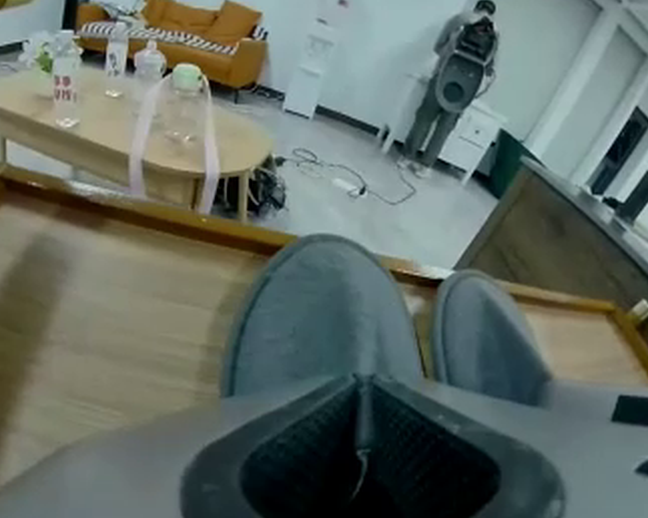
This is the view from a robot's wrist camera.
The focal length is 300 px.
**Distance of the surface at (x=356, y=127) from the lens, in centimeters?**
297.5

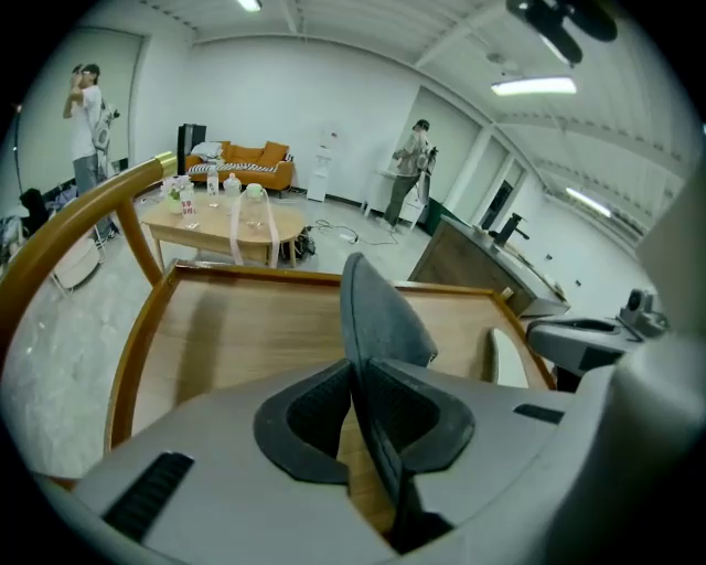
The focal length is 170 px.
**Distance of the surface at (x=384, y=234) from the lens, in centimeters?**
232.6

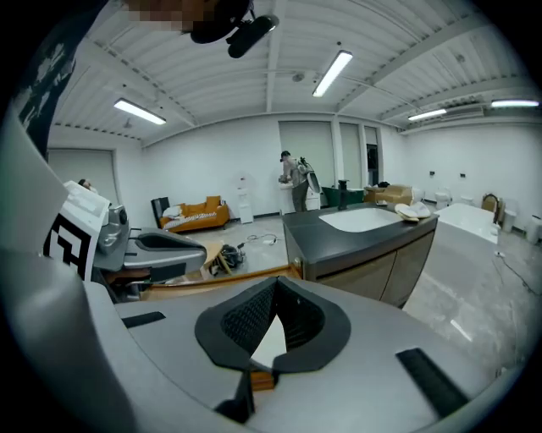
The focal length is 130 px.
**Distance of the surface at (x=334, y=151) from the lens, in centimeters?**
324.3

